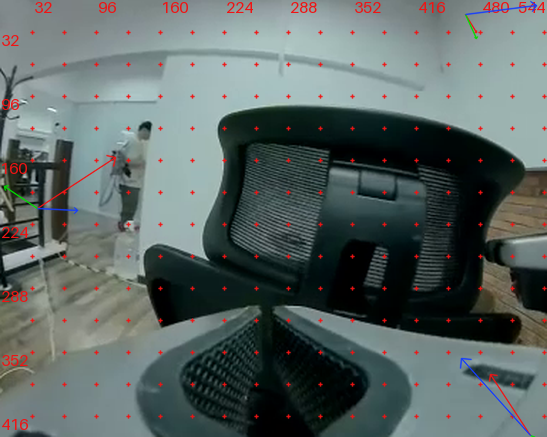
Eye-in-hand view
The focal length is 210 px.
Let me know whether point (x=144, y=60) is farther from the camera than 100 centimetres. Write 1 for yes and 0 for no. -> 1
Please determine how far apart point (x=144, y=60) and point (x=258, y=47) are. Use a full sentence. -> Taking depth into account, point (x=144, y=60) and point (x=258, y=47) are 114 centimetres apart.
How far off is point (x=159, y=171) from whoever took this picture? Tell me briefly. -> Point (x=159, y=171) is at a depth of 169 centimetres.
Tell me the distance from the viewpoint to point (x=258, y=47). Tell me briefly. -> The range from the camera to point (x=258, y=47) is 144 centimetres.
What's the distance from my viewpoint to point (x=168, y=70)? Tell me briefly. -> Looking through the camera, point (x=168, y=70) is about 152 centimetres away.
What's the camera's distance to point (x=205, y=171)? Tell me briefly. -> By my estimate, point (x=205, y=171) is 168 centimetres from the camera.
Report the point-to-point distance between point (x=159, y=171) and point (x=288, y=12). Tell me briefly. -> The distance separating point (x=159, y=171) and point (x=288, y=12) is roughly 179 centimetres.
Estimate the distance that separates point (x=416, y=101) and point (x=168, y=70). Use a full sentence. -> Measured in 3D, the distance from point (x=416, y=101) to point (x=168, y=70) is 218 centimetres.
